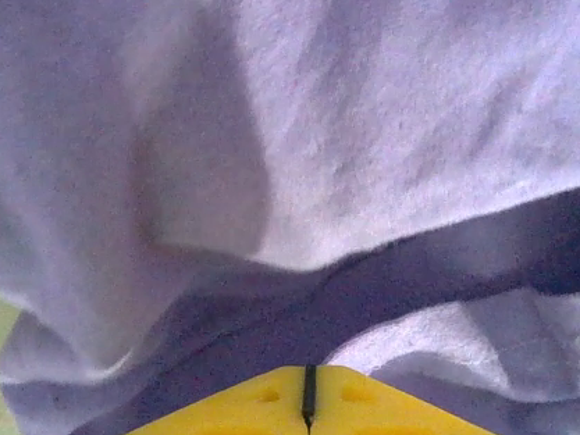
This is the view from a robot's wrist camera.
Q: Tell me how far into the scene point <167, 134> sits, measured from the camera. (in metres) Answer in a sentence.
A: From the lens, point <167, 134> is about 0.071m away.
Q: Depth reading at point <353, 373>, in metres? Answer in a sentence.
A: The distance from the camera to point <353, 373> is 0.086m.
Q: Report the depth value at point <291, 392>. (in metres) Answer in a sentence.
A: The camera sees point <291, 392> at a depth of 0.081m.
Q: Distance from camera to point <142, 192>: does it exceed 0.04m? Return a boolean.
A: true
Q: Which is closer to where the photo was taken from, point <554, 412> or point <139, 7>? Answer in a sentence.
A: Point <554, 412> and point <139, 7> differ in depth, and the closer of them is point <139, 7>.
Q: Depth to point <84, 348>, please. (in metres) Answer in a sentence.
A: From where the picture was taken, point <84, 348> is about 0.083m away.
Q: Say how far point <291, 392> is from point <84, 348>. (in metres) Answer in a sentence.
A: Measured point to point, point <291, 392> and point <84, 348> are 0.031m apart.
